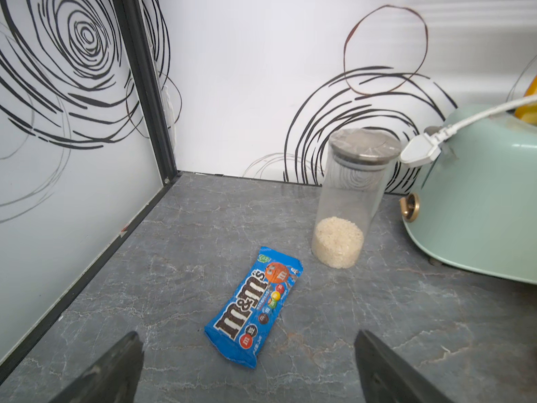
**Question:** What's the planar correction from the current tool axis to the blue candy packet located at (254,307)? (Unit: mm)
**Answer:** 7 to the right; 121 down

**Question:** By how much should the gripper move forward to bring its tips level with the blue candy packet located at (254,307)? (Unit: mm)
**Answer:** 115

